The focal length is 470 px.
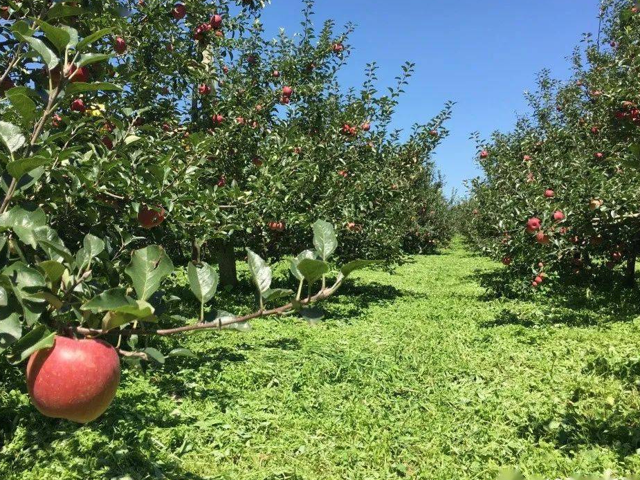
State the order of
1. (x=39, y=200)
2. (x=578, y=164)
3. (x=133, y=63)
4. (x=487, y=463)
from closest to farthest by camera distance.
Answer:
(x=39, y=200), (x=487, y=463), (x=133, y=63), (x=578, y=164)

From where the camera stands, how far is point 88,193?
6.14ft

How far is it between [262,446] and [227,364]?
1444 millimetres

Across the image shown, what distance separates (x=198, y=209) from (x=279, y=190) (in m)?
2.22

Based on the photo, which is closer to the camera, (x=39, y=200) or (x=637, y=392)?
(x=39, y=200)

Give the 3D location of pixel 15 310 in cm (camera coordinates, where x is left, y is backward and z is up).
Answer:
(54, -81, -13)

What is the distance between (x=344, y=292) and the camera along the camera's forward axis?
8587 mm

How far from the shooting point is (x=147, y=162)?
258 cm

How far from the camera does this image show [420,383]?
388 cm

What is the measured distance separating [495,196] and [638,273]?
3.06 meters

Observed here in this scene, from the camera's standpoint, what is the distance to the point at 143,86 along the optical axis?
395 cm

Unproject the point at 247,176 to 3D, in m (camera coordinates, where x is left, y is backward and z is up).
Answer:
(0.94, -5.98, 0.82)

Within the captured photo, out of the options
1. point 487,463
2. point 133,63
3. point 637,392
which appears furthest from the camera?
point 133,63

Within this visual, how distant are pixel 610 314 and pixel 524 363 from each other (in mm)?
2165

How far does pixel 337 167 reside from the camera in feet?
22.7

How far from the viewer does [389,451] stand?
282cm

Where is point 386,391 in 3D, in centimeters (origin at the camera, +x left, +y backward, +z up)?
(-53, -371, -120)

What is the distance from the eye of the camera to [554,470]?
2506 millimetres

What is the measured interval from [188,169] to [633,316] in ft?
17.5

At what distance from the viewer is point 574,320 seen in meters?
5.53

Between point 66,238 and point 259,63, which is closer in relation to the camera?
point 66,238

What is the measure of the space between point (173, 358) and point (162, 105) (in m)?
2.45

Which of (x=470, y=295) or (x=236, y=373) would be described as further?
(x=470, y=295)
